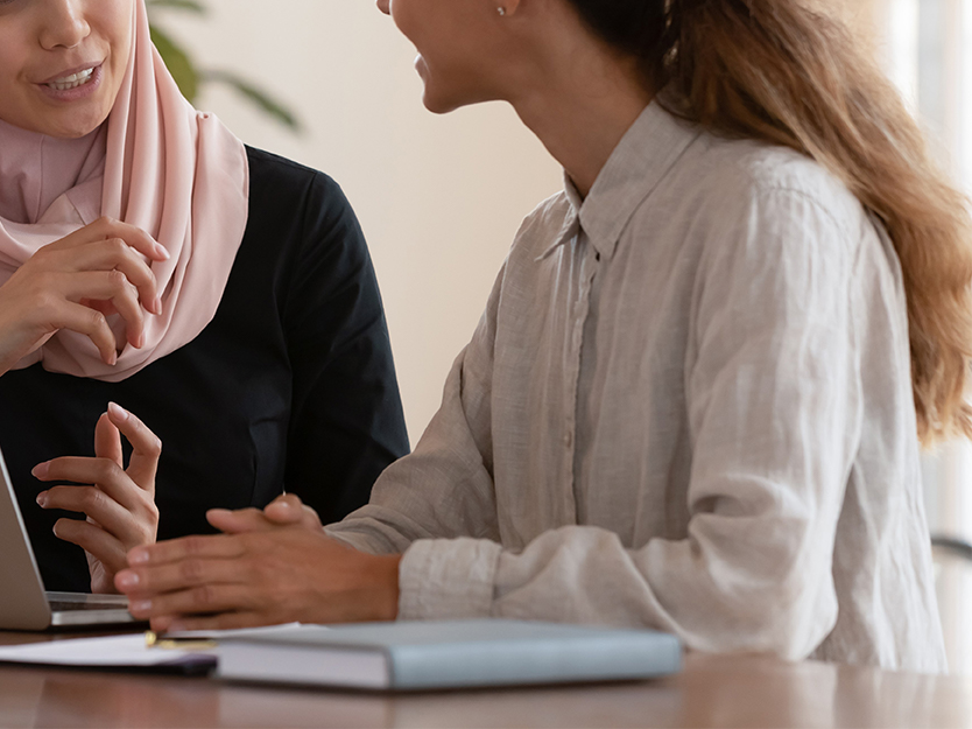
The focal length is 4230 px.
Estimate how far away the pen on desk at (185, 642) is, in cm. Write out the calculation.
Endpoints: (144, 639), (217, 645)
Physical span ≈ 4.1 cm
Span in the image = √((217 - 144)² + (645 - 639)²) = 73 px
Depth = focal length × physical span / span in the image = 4230 × 4.1 / 73 = 237.6 cm
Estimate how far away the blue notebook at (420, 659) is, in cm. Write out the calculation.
Endpoints: (219, 653), (682, 653)
Physical span ≈ 25.0 cm
Span in the image = 682 - 219 = 463 px
Depth = focal length × physical span / span in the image = 4230 × 25.0 / 463 = 228.4 cm
